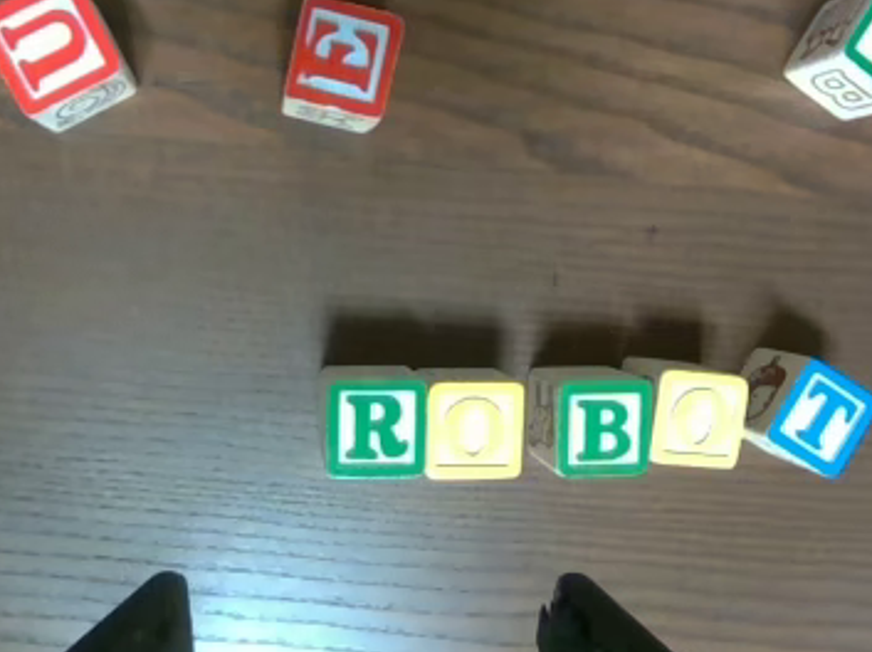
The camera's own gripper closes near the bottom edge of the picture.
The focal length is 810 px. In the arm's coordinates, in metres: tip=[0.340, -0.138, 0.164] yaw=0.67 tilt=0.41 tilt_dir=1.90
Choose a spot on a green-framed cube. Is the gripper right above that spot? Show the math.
Green-framed cube: pixel (374, 396)
Going straight down, the gripper lands at: (284, 399)
Gap right in the picture ≈ 0.025 m
Gap up in the picture ≈ 0.006 m
Picture right, in the arm's axes = (cos(yaw), sin(yaw)) = (cos(0.67), sin(0.67)) = (0.784, 0.621)
Picture up, in the arm's axes = (-sin(yaw), cos(yaw)) = (-0.621, 0.784)
Move = gap right * picture right + gap up * picture up = 0.025 * (0.784, 0.621) + 0.006 * (-0.621, 0.784) = (0.016, 0.020) m
Target = tip + move = (0.340, -0.138) + (0.016, 0.020) = (0.356, -0.118) m
Distance to move = sqrt(0.016^2 + 0.020^2) = 0.026 m
Lined up (within 0.02 m)? 0.026 >= 0.02, so no
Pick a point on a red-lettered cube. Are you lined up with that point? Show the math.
Red-lettered cube: pixel (45, 30)
Going straight down, the gripper lands at: (284, 399)
Gap right in the picture ≈ -0.067 m
Gap up in the picture ≈ 0.108 m
Picture right, in the arm's axes = (cos(yaw), sin(yaw)) = (cos(0.67), sin(0.67)) = (0.784, 0.621)
Picture up, in the arm's axes = (-sin(yaw), cos(yaw)) = (-0.621, 0.784)
Move = gap right * picture right + gap up * picture up = -0.067 * (0.784, 0.621) + 0.108 * (-0.621, 0.784) = (-0.120, 0.043) m
Target = tip + move = (0.340, -0.138) + (-0.120, 0.043) = (0.220, -0.095) m
Distance to move = sqrt((-0.120)^2 + 0.043^2) = 0.127 m
Lined up (within 0.02 m)? 0.127 >= 0.02, so no
